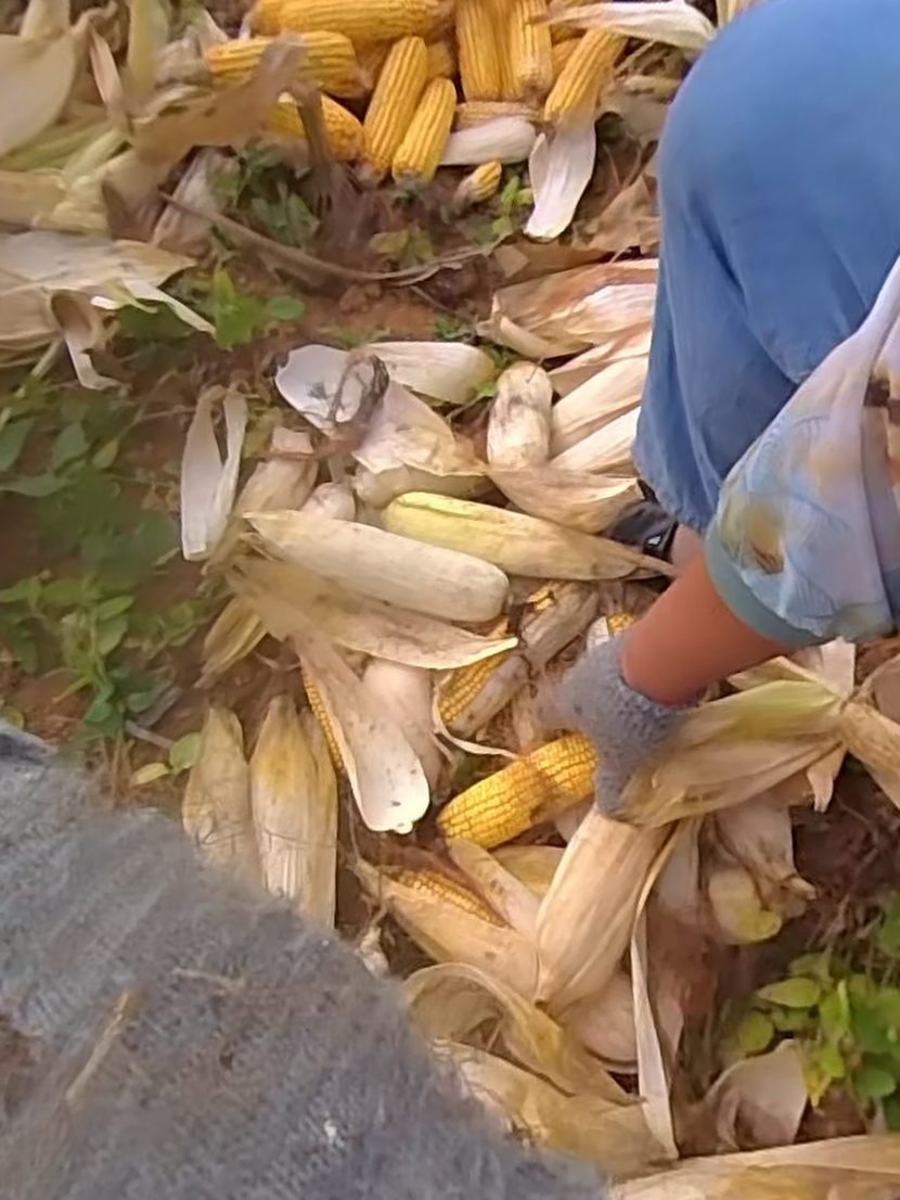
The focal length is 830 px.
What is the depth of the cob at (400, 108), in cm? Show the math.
Edges: (420, 37), (363, 173)
Real size ≈ 18.5 cm
Size in pixels = √((420 - 363)² + (173 - 37)²) = 147 px
Depth = focal length × real size / size in pixels = 830 × 18.5 / 147 = 104.5 cm
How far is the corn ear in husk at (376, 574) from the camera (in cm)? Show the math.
Edges: (247, 523), (507, 600)
Real size ≈ 22.9 cm
Size in pixels = √((507 - 247)² + (600 - 523)²) = 271 px
Depth = focal length × real size / size in pixels = 830 × 22.9 / 271 = 70.1 cm
